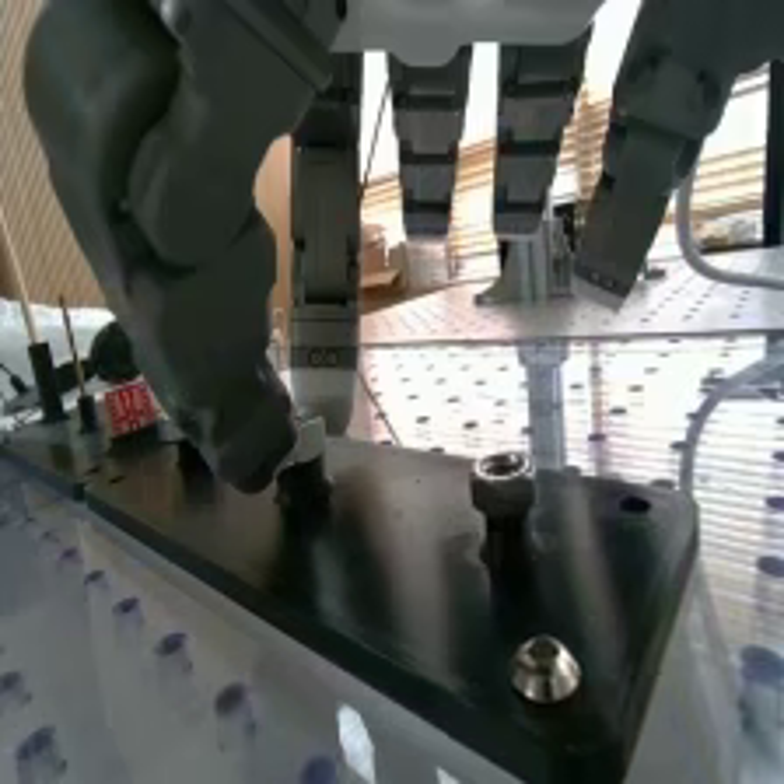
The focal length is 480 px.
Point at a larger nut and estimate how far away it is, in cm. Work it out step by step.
Location: (502, 484)
Endpoints: (504, 453), (504, 516)
Size in the image = 516 - 453 = 63 px
Real size ≈ 1.2 cm
Depth = focal length × real size / size in the image = 480 × 1.2 / 63 = 9.1 cm
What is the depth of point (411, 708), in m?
0.08
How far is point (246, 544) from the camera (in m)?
0.12
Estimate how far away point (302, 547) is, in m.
0.12
